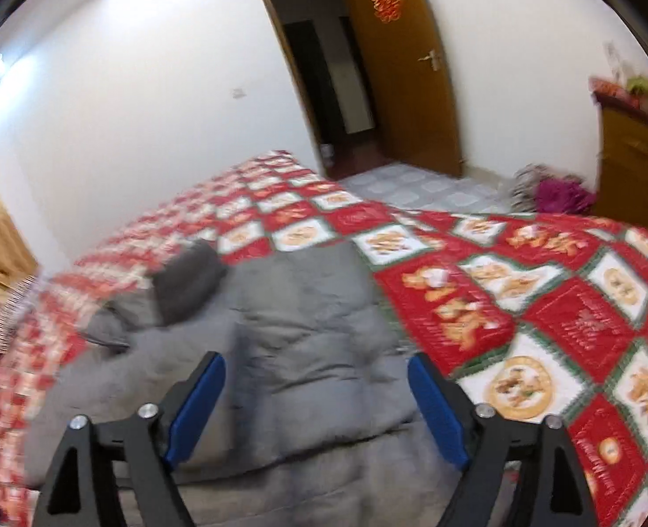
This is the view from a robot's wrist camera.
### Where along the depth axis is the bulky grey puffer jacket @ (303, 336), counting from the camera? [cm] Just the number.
20.8

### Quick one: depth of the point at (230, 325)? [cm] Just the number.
22.0

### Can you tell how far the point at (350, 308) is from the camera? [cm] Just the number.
22.9

